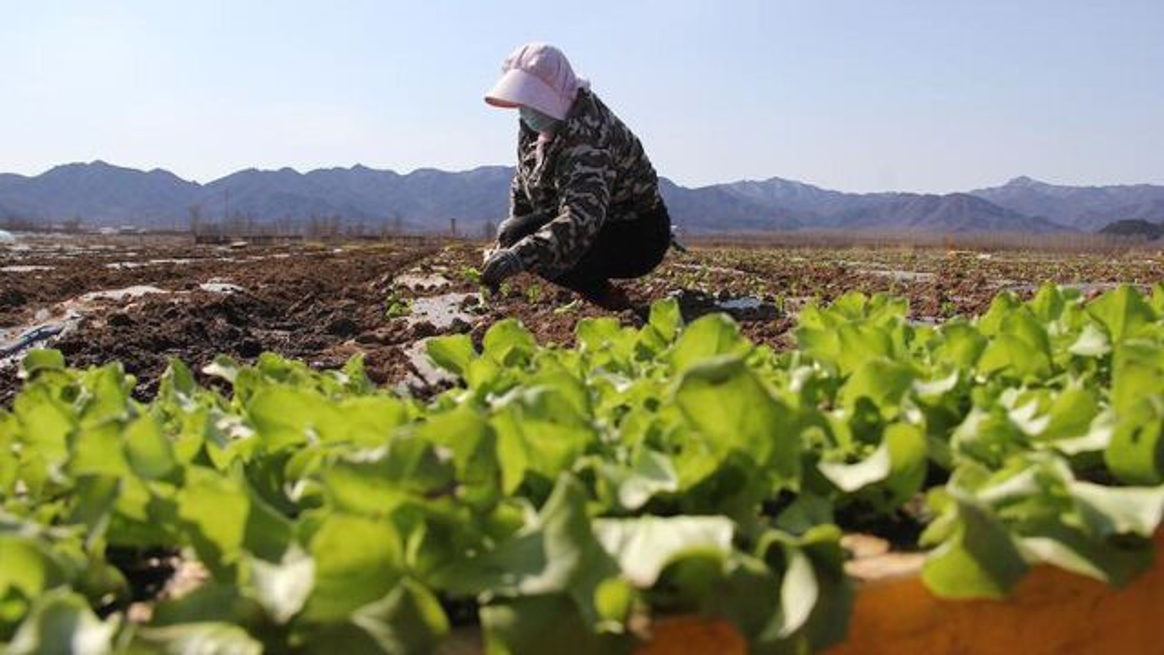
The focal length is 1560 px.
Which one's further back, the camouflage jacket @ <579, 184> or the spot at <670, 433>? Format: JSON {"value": "camouflage jacket @ <579, 184>"}
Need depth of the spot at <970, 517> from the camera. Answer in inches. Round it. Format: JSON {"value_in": 89}
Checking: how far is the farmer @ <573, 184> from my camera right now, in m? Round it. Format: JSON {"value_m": 4.74}
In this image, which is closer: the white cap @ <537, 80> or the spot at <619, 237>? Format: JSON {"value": "white cap @ <537, 80>"}
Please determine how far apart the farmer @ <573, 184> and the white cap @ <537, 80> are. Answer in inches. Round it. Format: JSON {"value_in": 13}
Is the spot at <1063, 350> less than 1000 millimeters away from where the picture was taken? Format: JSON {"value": false}
